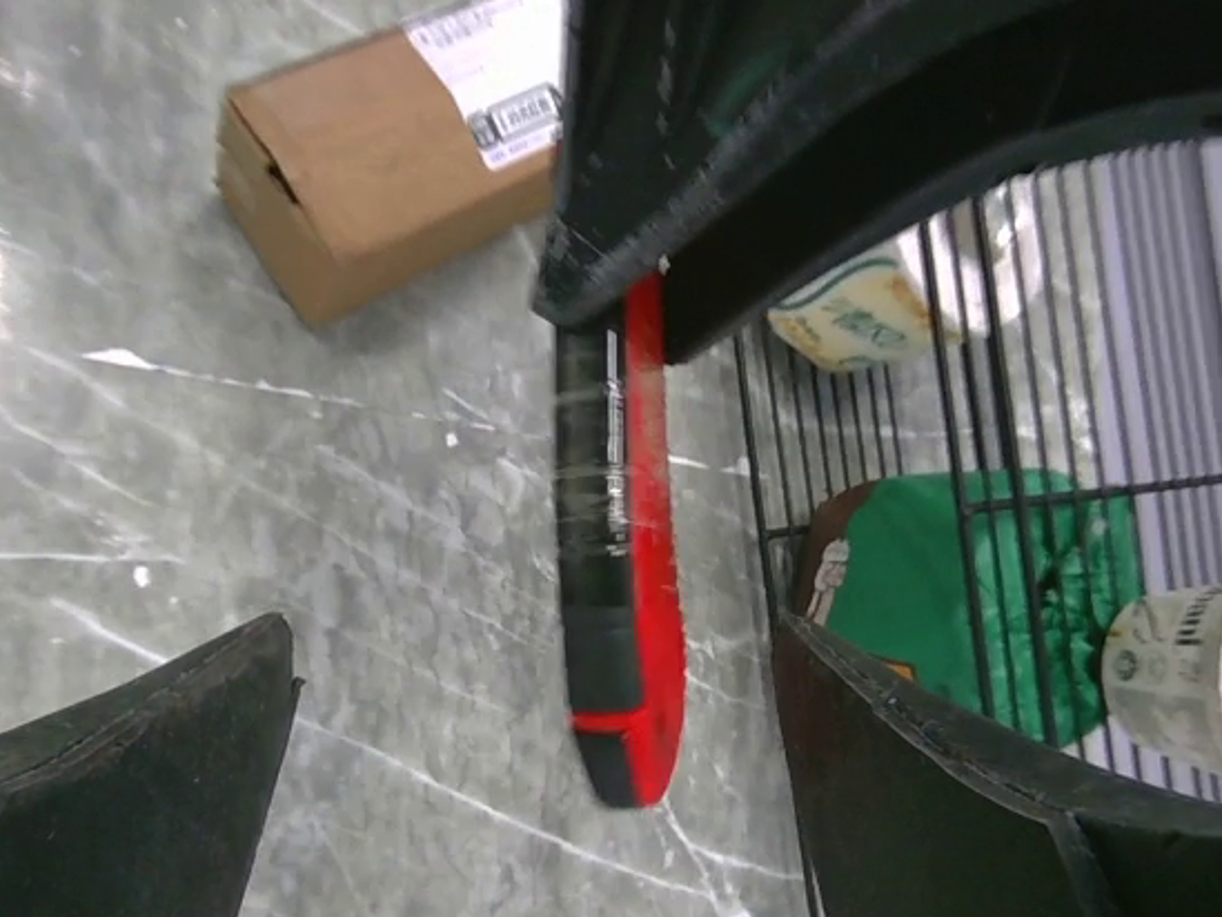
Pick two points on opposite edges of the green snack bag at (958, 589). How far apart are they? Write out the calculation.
Physical span ≈ 13.5 cm
Edges: (807, 552), (1107, 627)
Span in the image = √((1107 − 807)² + (627 − 552)²) = 309 px
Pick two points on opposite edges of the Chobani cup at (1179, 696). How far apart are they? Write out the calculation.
Physical span ≈ 6.4 cm
Edges: (1179, 593), (1179, 757)
Span in the image = 757 − 593 = 164 px
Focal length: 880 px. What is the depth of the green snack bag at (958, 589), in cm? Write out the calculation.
Depth = focal length × physical span ÷ span in the image = 880 × 13.5 ÷ 309 = 38.4 cm
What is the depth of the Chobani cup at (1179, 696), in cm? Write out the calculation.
Depth = focal length × physical span ÷ span in the image = 880 × 6.4 ÷ 164 = 34.3 cm
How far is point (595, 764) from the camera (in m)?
0.171
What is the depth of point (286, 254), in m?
0.340
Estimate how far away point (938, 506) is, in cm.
38.9
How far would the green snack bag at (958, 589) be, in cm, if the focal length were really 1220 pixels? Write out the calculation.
Depth = focal length × physical span ÷ span in the image = 1220 × 13.5 ÷ 309 = 53.3 cm
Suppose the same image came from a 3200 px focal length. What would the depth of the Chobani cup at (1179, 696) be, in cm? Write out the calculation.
Depth = focal length × physical span ÷ span in the image = 3200 × 6.4 ÷ 164 = 124.9 cm
